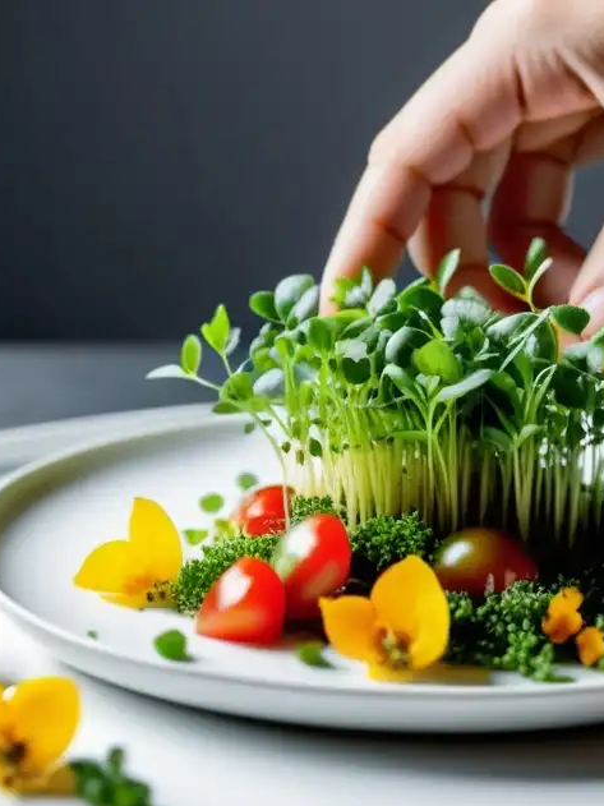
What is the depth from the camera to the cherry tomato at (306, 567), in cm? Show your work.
Edge pixels: (311, 516), (311, 618)
Actual span parallel to the image plane ≈ 2.4 cm
Span in pixels = 618 − 516 = 102 px
Focal length ≈ 1520 px
Distance from the camera = focal length × actual span ÷ span in pixels = 1520 × 2.4 ÷ 102 = 35.8 cm
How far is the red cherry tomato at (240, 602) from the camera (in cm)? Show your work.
Edge pixels: (197, 614), (285, 614)
Actual span parallel to the image plane ≈ 2.0 cm
Span in pixels = 285 − 197 = 88 px
Distance from the camera = focal length × actual span ÷ span in pixels = 1520 × 2.0 ÷ 88 = 34.5 cm
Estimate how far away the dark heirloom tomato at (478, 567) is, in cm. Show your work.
Edge pixels: (432, 566), (536, 566)
Actual span parallel to the image plane ≈ 2.5 cm
Span in pixels = 536 − 432 = 104 px
Distance from the camera = focal length × actual span ÷ span in pixels = 1520 × 2.5 ÷ 104 = 36.5 cm
